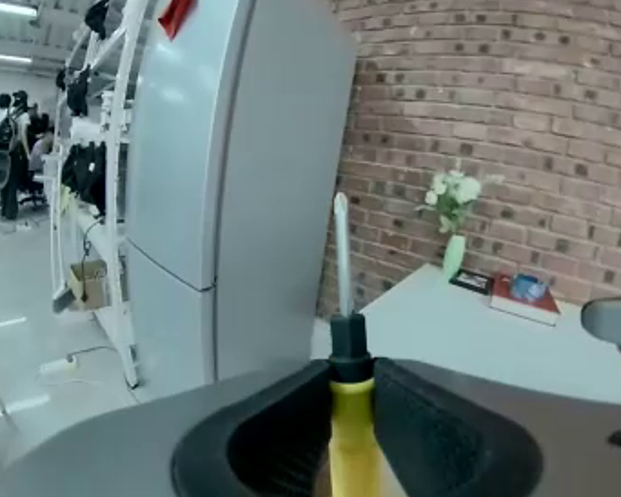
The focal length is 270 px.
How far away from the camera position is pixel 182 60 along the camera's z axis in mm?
578

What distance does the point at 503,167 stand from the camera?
69.2 centimetres

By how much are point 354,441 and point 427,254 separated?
0.867 meters

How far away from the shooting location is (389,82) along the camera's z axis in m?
0.867

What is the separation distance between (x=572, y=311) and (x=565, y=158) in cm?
45.2

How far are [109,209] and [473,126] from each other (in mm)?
1244

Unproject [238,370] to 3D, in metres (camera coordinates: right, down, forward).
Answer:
(-0.228, 0.380, 0.820)

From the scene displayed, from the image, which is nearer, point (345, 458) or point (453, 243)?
point (345, 458)

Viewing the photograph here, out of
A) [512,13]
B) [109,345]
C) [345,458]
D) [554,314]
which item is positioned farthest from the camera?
[109,345]

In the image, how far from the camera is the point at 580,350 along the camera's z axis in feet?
1.225

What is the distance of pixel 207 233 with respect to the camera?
61.0 centimetres

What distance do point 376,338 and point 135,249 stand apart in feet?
2.673

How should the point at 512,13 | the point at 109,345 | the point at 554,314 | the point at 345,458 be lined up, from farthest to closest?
1. the point at 109,345
2. the point at 512,13
3. the point at 554,314
4. the point at 345,458

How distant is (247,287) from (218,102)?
47.8cm

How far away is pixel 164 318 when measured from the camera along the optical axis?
78.7 cm

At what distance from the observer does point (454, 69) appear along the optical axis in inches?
28.44

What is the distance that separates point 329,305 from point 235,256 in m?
0.579

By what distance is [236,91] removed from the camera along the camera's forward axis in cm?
55.4

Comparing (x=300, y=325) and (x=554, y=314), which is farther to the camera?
(x=300, y=325)

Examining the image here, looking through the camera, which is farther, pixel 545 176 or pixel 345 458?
pixel 545 176

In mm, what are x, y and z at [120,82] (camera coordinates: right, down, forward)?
(-650, -536, 748)

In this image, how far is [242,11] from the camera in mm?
478

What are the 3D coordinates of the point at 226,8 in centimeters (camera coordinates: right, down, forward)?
(-20.4, -52.1, 47.5)
